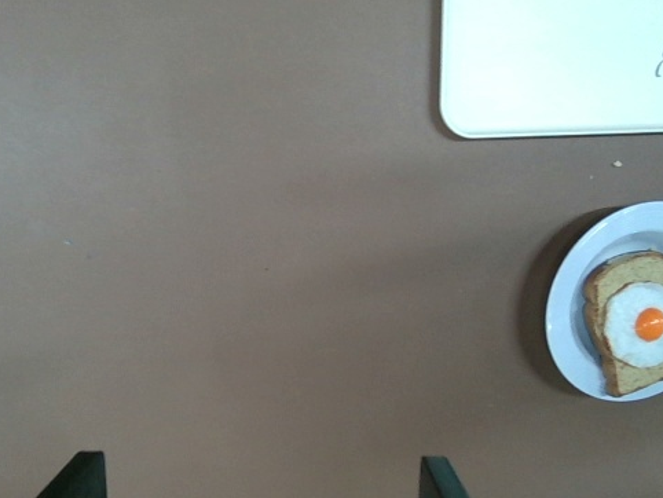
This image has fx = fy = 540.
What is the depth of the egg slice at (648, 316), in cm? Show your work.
Actual size ≈ 8.9 cm
Edge pixels: (644, 366), (651, 283)
Size in the image = sqrt((651 - 644)^2 + (366 - 283)^2) = 83 px
Depth = focal length * actual size / size in the image = 540 * 8.9 / 83 = 57.9 cm
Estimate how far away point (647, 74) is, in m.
0.534
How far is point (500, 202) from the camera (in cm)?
54.9
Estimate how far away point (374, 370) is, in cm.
57.5
